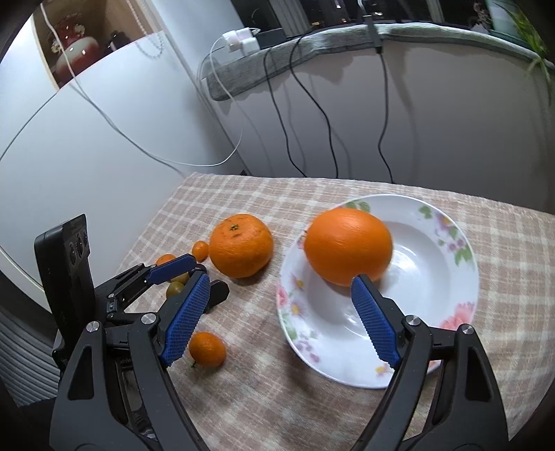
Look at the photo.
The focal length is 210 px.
Please compute the straight-line distance between the table orange at (241,245) and the flowered white plate at (451,278). In millimeters, please.
=> It's about 202 millimeters.
Can I get the width of the table orange at (241,245)? In millimeters, please.
=> roughly 72 millimeters
Which one's nearer, the table orange at (241,245) or the flowered white plate at (451,278)?
=> Pretty sure it's the flowered white plate.
